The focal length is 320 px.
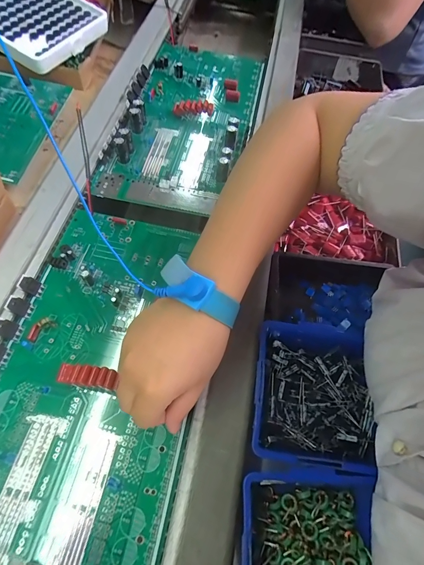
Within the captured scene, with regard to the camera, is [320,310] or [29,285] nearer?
[29,285]

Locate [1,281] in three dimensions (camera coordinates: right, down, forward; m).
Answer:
(-0.210, -0.001, 0.315)

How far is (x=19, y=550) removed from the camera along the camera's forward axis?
0.753ft

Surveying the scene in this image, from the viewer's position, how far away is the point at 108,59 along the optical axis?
54.4 centimetres

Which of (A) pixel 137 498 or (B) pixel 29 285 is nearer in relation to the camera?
(A) pixel 137 498

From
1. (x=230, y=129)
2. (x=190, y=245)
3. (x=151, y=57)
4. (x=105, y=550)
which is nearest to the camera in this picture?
(x=105, y=550)

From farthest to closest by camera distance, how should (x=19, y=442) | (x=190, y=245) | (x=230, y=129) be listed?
(x=230, y=129)
(x=190, y=245)
(x=19, y=442)

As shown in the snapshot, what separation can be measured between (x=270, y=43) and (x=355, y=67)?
0.161m

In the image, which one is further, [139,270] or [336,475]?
[139,270]

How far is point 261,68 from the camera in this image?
0.525 metres

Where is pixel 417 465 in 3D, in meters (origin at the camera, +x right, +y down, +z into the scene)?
(0.134, 0.119, 0.205)

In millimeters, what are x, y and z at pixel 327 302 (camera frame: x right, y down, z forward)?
(138, 24, 379)

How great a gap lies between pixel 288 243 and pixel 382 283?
130 millimetres

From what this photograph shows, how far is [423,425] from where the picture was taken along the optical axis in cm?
21.0

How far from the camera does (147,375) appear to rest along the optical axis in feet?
0.675

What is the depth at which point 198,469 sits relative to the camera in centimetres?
25.4

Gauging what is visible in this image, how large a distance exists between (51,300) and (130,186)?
0.173m

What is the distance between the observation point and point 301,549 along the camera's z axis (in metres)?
0.264

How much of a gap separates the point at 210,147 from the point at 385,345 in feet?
1.106

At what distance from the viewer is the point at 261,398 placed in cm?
27.4

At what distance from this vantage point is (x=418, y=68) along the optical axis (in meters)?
0.716

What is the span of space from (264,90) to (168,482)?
1.738 ft

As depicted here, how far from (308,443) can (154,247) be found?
0.253 metres
